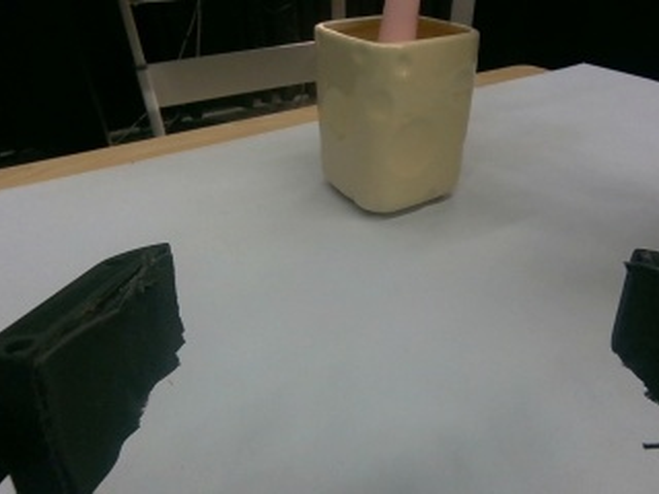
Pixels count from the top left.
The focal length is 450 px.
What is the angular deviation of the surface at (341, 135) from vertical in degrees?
1
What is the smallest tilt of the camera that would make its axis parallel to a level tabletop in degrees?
36
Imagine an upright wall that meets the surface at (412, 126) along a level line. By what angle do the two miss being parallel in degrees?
1
